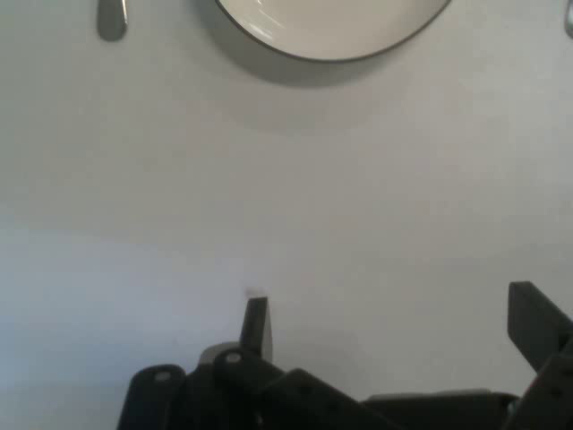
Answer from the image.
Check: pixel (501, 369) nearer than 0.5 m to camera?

Yep.

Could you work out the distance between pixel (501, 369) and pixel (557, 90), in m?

Best guess: 0.191 m.

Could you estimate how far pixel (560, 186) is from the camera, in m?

Pixel (560, 186) sits about 0.363 m away.

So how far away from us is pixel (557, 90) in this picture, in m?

0.361 m or so.

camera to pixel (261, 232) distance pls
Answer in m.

It's about 0.377 m away.

